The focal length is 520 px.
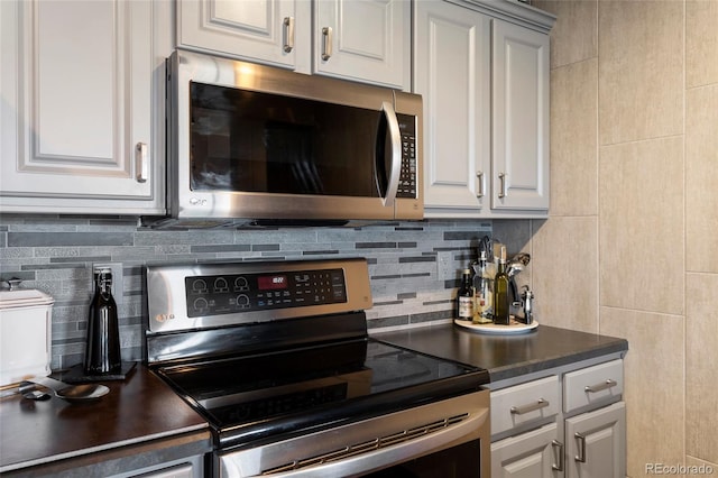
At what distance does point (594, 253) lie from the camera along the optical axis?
78.5 inches

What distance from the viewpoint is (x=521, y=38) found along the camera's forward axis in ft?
6.61

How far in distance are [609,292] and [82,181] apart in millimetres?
1776

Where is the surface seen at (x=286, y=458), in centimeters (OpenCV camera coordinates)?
(-15, 46, 109)

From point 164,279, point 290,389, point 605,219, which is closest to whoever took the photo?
point 290,389

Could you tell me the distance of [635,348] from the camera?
1887 millimetres

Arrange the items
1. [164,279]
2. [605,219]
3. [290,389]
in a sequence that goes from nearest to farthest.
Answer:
[290,389]
[164,279]
[605,219]

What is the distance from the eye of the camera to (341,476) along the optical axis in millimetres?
1138

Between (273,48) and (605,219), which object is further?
(605,219)

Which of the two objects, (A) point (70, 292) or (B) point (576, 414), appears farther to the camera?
(B) point (576, 414)

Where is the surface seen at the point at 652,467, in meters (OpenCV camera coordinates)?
(1.03, 0.80, 1.83)

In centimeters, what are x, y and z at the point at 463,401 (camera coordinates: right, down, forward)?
(28, 43, 139)

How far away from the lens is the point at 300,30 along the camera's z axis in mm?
1489

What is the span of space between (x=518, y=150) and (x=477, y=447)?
1.12 meters

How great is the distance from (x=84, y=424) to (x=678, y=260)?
1.78 metres

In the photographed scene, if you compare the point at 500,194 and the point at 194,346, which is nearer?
the point at 194,346

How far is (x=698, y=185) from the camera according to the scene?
1.69 meters

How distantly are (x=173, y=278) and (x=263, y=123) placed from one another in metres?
0.54

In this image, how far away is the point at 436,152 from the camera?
5.84ft

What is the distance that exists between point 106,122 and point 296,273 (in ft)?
2.47

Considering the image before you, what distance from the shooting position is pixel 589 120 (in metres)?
2.00

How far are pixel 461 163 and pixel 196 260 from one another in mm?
955

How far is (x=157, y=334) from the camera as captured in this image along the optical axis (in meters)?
1.50
